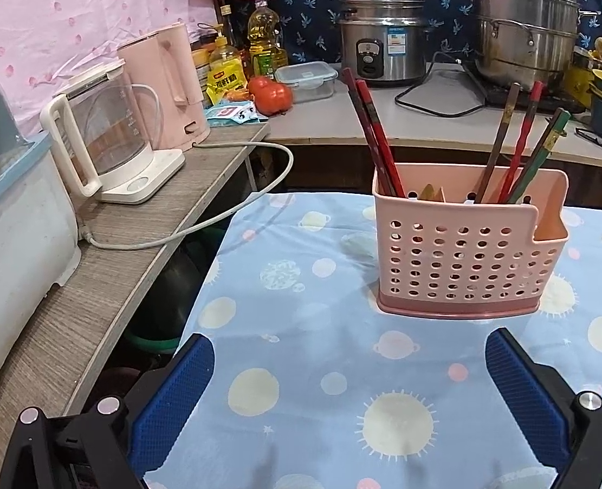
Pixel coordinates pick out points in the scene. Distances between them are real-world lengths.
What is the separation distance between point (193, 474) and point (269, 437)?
0.279 ft

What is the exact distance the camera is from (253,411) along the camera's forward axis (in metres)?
0.29

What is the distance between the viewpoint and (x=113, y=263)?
1.283 ft

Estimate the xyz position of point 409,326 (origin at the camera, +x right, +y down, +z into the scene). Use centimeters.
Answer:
(11.1, 8.6, 32.5)

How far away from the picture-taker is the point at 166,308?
584 mm

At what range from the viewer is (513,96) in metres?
0.23

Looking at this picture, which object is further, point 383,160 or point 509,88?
point 509,88

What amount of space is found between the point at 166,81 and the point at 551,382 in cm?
63.3

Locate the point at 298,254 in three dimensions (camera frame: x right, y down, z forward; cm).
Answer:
(-0.4, 1.3, 43.6)

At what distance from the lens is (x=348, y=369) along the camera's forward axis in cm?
30.4

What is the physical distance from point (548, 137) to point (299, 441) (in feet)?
1.12

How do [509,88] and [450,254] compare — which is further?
[509,88]

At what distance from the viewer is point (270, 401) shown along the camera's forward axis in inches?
11.54

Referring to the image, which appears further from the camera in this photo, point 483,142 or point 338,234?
point 483,142

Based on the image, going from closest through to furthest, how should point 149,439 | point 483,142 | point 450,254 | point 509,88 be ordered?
point 149,439, point 450,254, point 483,142, point 509,88

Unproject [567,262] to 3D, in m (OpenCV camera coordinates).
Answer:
(0.340, 0.026, 0.330)

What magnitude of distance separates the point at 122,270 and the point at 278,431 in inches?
10.49

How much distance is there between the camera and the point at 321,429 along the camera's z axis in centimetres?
26.4

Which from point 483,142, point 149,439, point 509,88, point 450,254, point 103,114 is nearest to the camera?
point 149,439

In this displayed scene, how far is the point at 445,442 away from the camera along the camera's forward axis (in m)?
0.23

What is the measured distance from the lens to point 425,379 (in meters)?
0.28

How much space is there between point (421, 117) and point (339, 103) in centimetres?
20.9

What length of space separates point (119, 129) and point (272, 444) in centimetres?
49.0
